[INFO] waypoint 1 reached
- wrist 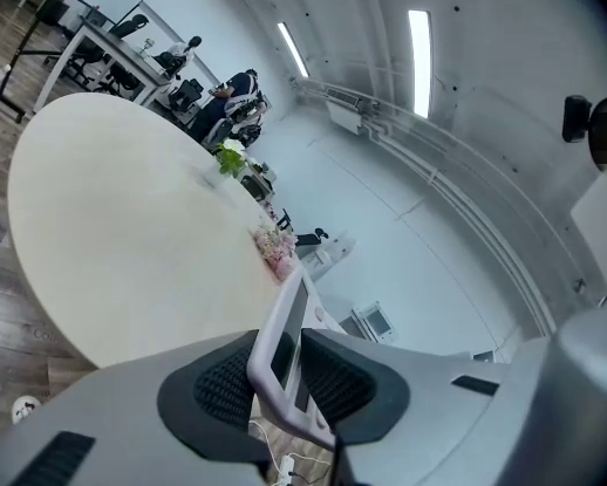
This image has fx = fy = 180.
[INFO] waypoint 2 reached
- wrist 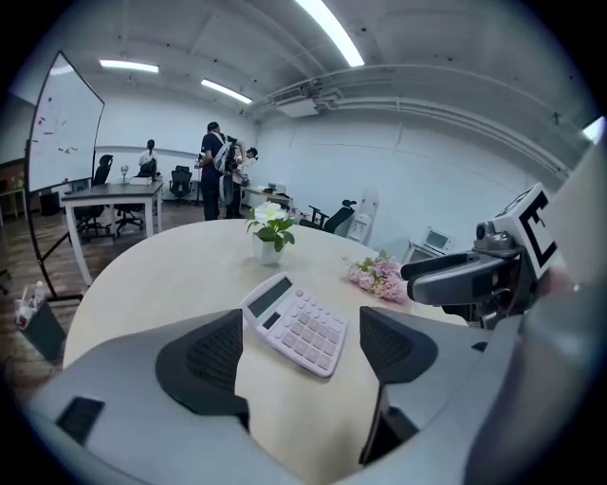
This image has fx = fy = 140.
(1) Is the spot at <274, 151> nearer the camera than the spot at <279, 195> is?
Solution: no
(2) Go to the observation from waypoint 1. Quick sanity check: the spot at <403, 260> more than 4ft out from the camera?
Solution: yes
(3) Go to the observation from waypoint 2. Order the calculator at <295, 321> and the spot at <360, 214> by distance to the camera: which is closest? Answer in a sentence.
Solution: The calculator at <295, 321> and the spot at <360, 214> differ in depth, and the closer of them is the calculator at <295, 321>.
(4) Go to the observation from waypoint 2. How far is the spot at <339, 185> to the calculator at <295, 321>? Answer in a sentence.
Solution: The distance of the spot at <339, 185> from the calculator at <295, 321> is about 10.2ft.
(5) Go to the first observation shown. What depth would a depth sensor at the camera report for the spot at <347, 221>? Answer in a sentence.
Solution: Along the camera's viewing axis, the spot at <347, 221> is 10.3ft out.
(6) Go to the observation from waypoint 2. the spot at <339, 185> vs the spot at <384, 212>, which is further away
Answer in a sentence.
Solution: Comparing the spot at <339, 185> with the spot at <384, 212>, the object at greater depth is the spot at <339, 185>.
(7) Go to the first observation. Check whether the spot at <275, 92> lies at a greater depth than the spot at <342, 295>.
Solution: yes
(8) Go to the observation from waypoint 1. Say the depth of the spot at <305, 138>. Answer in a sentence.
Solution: Looking through the camera, the spot at <305, 138> is about 13.9ft away.
